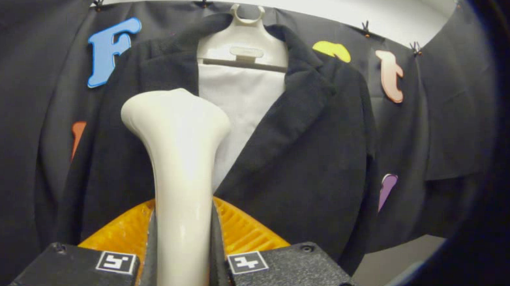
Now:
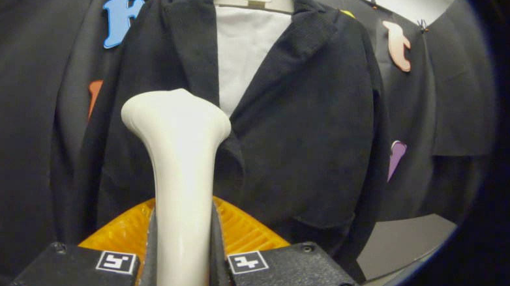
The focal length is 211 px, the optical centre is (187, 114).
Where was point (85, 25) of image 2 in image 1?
[69, 59]
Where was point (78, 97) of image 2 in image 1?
[61, 137]
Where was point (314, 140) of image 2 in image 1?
[297, 222]
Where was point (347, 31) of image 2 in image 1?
[346, 92]
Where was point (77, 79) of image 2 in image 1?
[61, 118]
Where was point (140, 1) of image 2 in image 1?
[126, 37]
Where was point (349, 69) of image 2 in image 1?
[344, 139]
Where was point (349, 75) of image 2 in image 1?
[343, 147]
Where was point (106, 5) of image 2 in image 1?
[91, 39]
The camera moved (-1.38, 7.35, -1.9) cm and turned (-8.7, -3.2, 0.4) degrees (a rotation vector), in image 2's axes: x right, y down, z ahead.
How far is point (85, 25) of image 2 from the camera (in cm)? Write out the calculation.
Match in image 1: (69, 59)
Lens distortion: too large to triangulate
Depth by eye ≈ 81.9 cm
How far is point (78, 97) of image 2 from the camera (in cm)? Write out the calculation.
Match in image 1: (61, 137)
Lens distortion: too large to triangulate
Depth by eye ≈ 77.5 cm
